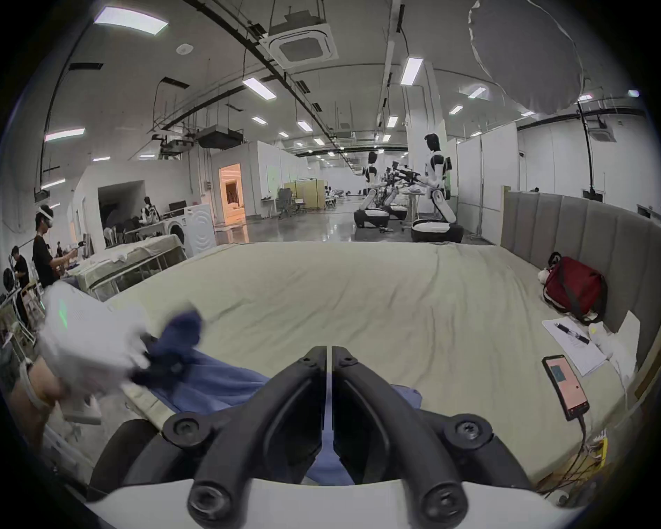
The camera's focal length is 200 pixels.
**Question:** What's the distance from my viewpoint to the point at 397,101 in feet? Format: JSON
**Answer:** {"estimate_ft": 17.3}

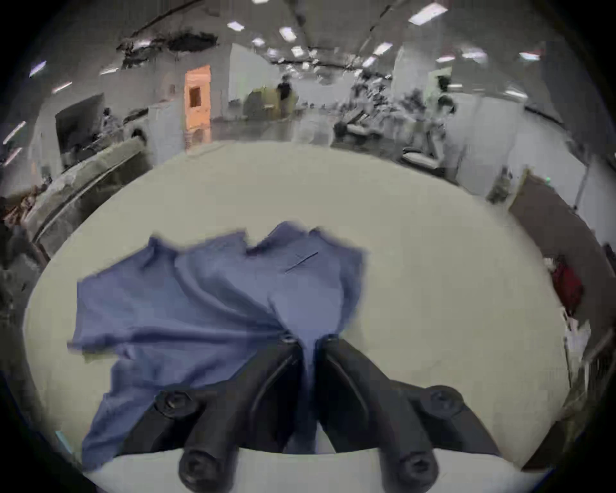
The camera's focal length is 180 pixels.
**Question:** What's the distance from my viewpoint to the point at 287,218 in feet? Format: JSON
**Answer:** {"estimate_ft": 1.1}

